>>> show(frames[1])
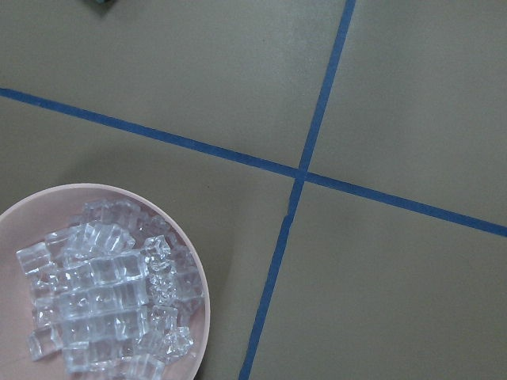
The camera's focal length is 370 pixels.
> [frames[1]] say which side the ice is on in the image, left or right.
left
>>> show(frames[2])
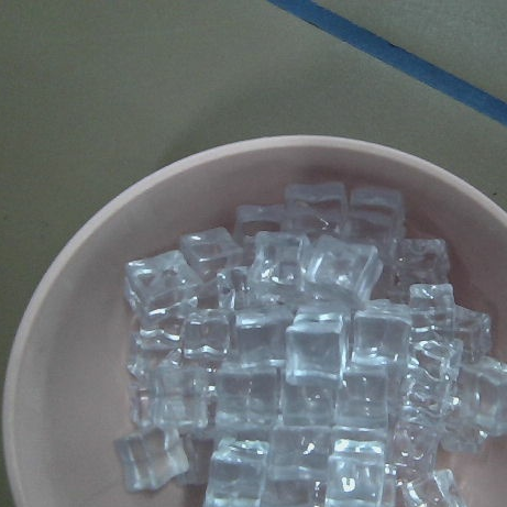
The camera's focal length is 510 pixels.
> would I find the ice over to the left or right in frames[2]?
left
